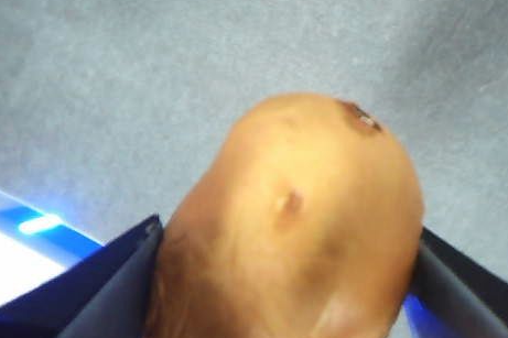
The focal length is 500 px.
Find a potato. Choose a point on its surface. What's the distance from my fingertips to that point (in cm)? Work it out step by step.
Where the fingertips would meet: at (286, 227), depth ≈ 13.4 cm
Potato: at (285, 257), depth ≈ 8.9 cm
Forward = object depth − fingertip depth = 8.9 − 13.4 = -4.5 cm
Right of the fingertips ≈ 0.0 cm
Down from the fingertips ≈ -0.3 cm
Distance = √(forward² + right² + down²) = √((-4.5)² + 0.0² + (-0.3)²) = 4.5 cm
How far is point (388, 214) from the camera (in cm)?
9.9
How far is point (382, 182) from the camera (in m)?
0.100
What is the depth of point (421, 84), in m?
0.336
